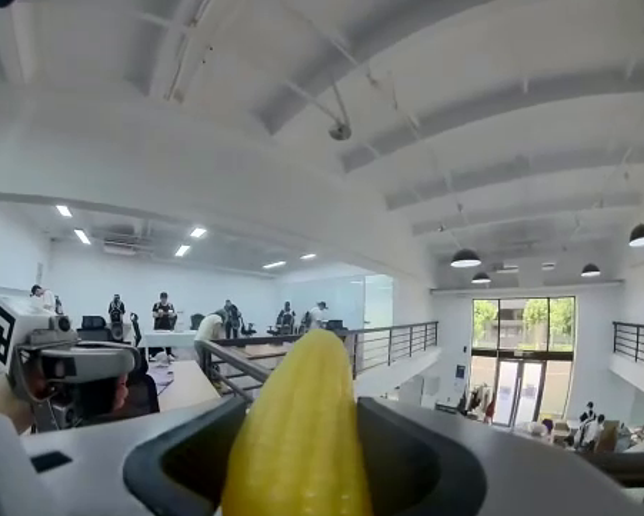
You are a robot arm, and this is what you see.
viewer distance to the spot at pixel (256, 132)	247.5 cm
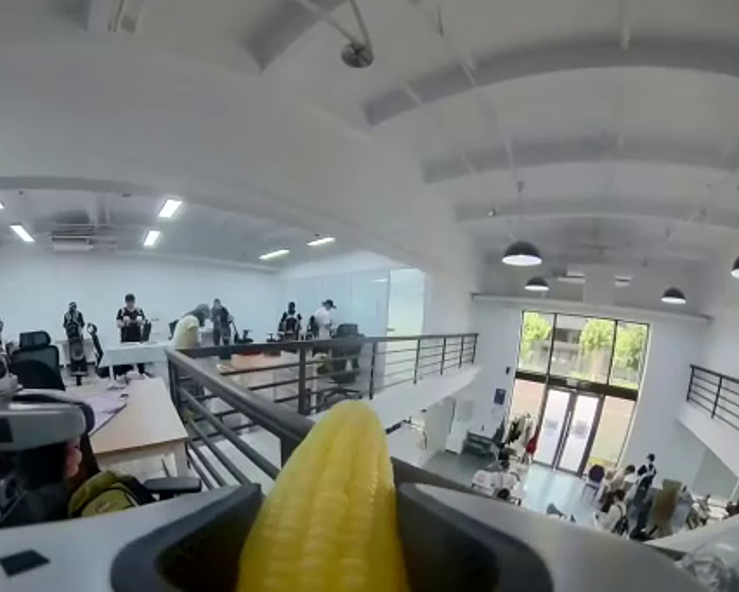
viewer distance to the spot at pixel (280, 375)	255.0 cm
